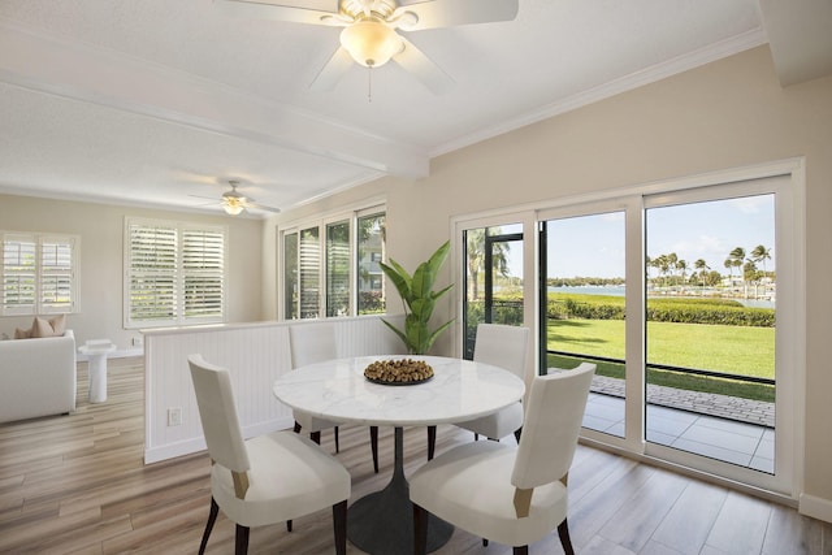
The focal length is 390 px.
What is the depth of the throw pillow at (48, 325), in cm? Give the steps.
Endpoints: (30, 328), (65, 325)
Real span ≈ 39.1 cm
Apparent span = √((65 − 30)² + (328 − 325)²) = 35 px
Depth = focal length × real span / apparent span = 390 × 39.1 / 35 = 435.7 cm
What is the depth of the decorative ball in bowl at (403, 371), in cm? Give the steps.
Endpoints: (363, 374), (433, 370)
Real span ≈ 36.2 cm
Apparent span = √((433 − 363)² + (374 − 370)²) = 70 px
Depth = focal length × real span / apparent span = 390 × 36.2 / 70 = 201.7 cm
